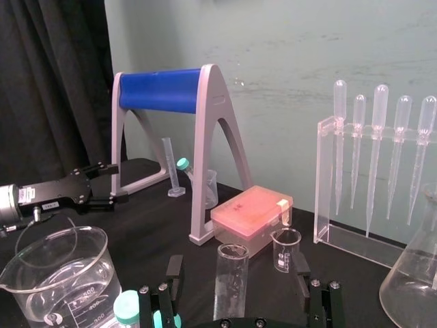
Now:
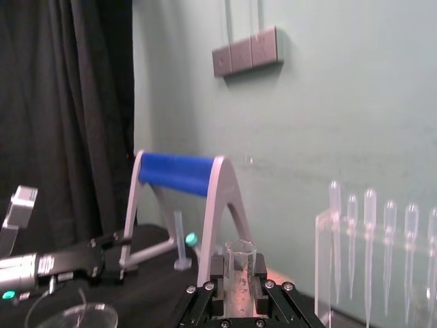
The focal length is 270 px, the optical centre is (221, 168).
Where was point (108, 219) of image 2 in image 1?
[96, 156]
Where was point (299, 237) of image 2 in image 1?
[294, 161]
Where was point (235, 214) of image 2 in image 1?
[228, 131]
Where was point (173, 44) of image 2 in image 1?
out of view
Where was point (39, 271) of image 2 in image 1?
[19, 201]
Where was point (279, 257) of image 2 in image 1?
[274, 183]
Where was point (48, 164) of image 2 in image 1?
[21, 103]
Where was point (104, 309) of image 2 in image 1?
[91, 229]
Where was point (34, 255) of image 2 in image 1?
[11, 186]
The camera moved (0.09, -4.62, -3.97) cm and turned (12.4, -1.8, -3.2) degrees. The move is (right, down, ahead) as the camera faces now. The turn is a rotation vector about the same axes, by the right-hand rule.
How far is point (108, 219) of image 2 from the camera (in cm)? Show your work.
Match in image 1: (96, 156)
Lens distortion: small
With the camera's turn undone = (96, 156) rotated by (-12.4, 1.8, 3.2) degrees = (104, 208)
Disparity in y = 208 - 219 = -11 px
Pixels from centre = 208 - 168 = 40 px
Depth = (focal length * move down - pixels from centre * move ahead) / disparity = (270 * (-4.62) - 40 * (-3.97)) / (-11) = (-1247.4 - (-158.8)) / (-11) = -1088.6 / (-11) = 99.0 cm
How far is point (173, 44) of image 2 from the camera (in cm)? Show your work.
Match in image 1: out of view, so can't triangulate
Depth by eye ≈ 111.8 cm
